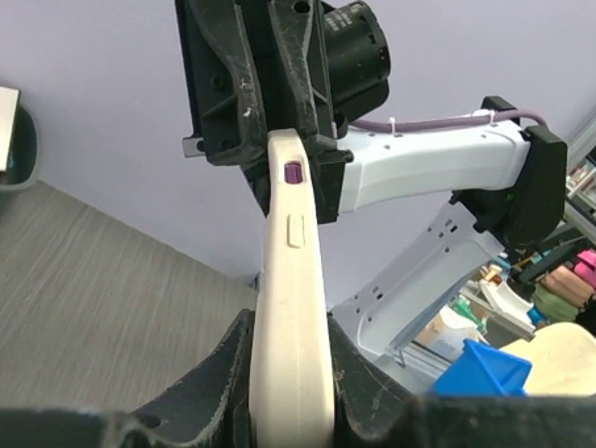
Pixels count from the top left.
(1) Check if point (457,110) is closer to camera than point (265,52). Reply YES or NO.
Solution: NO
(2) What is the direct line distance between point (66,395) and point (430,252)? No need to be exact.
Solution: The distance from point (66,395) to point (430,252) is 39 centimetres.
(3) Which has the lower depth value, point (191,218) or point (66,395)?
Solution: Comparing point (191,218) and point (66,395), the smaller distance from the camera belongs to point (66,395).
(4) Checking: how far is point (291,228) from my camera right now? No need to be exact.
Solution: Looking through the camera, point (291,228) is about 12 centimetres away.
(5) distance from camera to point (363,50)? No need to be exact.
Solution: Relative to the camera, point (363,50) sits at a depth of 34 centimetres.
